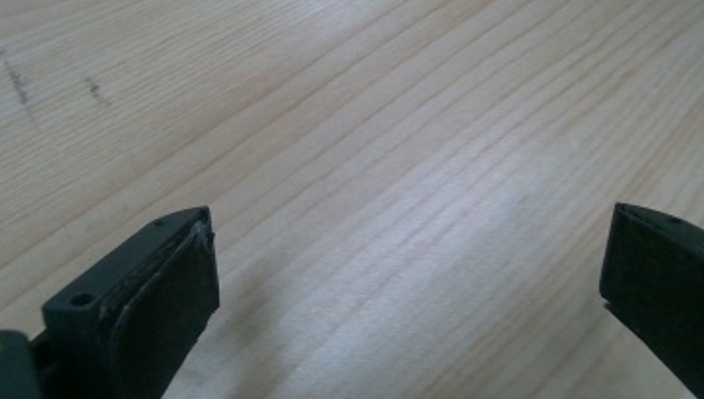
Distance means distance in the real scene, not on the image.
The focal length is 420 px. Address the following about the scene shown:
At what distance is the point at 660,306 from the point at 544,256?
4.0 centimetres

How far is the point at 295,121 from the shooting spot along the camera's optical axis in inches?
5.52

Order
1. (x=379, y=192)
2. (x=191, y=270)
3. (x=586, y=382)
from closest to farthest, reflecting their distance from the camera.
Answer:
(x=191, y=270), (x=586, y=382), (x=379, y=192)

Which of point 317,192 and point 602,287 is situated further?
point 317,192

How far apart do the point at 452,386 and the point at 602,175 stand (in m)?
0.077

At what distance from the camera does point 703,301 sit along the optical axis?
0.067 m

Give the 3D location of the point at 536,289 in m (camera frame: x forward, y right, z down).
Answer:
(0.113, 0.050, 0.025)

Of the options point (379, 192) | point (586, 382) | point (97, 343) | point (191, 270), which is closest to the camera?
point (97, 343)

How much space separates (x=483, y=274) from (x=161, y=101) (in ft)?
0.393

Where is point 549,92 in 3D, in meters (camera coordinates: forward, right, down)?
(0.139, 0.066, -0.036)

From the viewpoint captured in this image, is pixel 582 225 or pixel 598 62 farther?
pixel 598 62

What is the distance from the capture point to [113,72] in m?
0.153

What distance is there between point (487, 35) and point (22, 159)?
6.46 inches

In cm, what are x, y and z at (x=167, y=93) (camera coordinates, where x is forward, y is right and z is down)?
(14.8, -6.4, -3.7)

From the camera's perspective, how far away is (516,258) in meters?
0.116

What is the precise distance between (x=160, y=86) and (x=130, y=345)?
0.111 meters

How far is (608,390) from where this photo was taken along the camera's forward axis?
102 millimetres

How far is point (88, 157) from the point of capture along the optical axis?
0.455ft

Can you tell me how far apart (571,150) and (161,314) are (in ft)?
0.397

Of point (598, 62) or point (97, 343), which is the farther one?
point (598, 62)

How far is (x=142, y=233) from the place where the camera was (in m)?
0.078

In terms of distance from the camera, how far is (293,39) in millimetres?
154

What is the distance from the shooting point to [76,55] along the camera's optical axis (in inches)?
6.19
